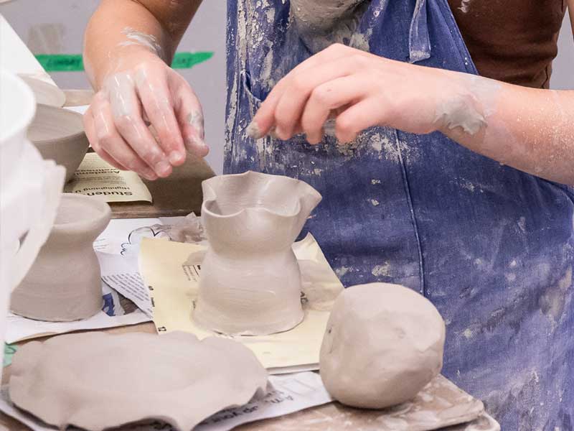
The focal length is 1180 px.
Find the true width of the clay ball at pixel <380, 346>. I need it in meters.

0.096 m

Quick question, how long is the unfinished ceramic pot at pixel <252, 253> in meters?

0.129 m

Depth comparison between the unfinished ceramic pot at pixel <252, 253> and the clay bowl at pixel <59, 136>: which is farther?

the clay bowl

I'd like to know the distance between the clay bowl at pixel <59, 136> and the unfinished ceramic pot at pixel <252, 253>. I need it in meters.

0.324 m

